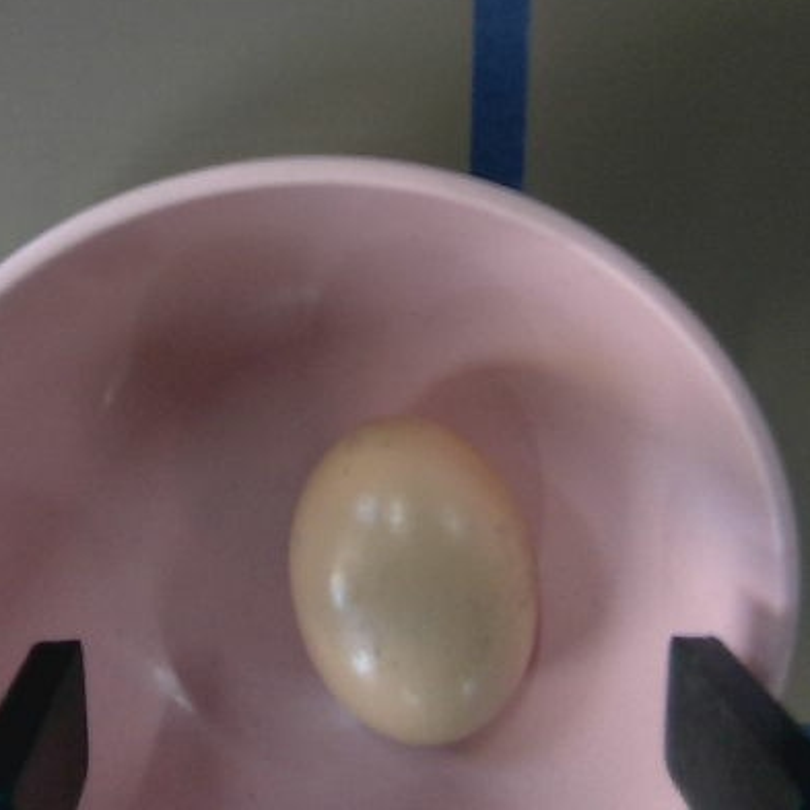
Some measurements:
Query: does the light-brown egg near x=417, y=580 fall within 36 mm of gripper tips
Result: yes
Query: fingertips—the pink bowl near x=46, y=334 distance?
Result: approx. 7.7 cm
